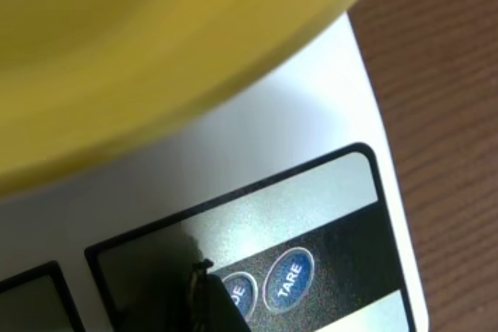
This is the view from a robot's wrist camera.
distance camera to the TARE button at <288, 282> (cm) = 10.2
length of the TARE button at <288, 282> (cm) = 1.5
